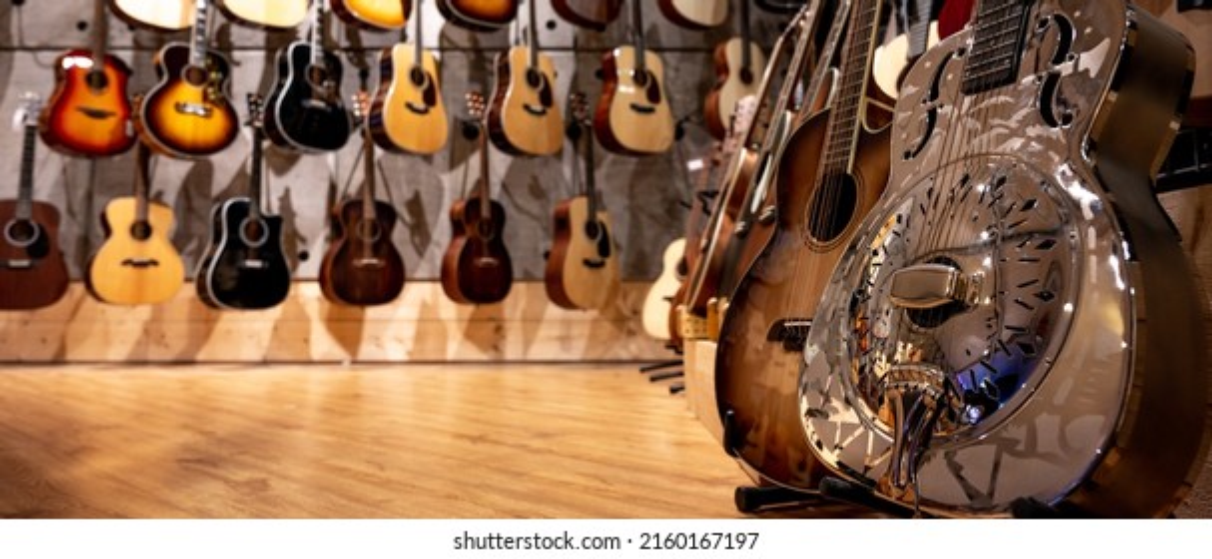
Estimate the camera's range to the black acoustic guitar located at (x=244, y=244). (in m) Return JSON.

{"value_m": 4.98}

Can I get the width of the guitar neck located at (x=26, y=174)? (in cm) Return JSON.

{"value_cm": 5}

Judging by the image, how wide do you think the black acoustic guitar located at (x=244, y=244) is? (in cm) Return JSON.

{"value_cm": 34}

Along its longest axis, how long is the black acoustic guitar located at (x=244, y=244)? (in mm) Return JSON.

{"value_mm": 1020}

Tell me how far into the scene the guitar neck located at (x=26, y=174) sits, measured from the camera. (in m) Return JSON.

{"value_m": 4.86}

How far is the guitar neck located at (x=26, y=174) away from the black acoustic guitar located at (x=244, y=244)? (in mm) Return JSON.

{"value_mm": 1044}

